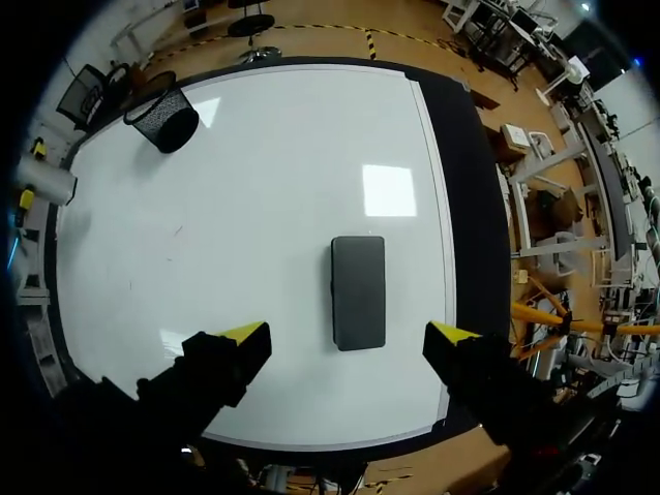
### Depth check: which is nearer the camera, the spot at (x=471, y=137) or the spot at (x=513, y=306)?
the spot at (x=471, y=137)

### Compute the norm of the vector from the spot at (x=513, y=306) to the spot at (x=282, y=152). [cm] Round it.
147 centimeters

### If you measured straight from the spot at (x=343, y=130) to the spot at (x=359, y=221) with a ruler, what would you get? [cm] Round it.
12 centimeters

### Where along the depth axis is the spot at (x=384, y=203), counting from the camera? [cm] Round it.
24 centimeters

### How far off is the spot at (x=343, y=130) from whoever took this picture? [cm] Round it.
25 centimeters

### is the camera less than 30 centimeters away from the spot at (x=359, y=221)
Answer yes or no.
yes

